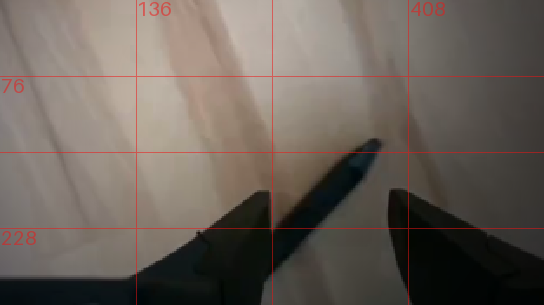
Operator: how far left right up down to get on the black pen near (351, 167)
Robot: 0.3 in to the right / 0.3 in up
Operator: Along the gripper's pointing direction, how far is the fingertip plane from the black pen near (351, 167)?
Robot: 0.4 in
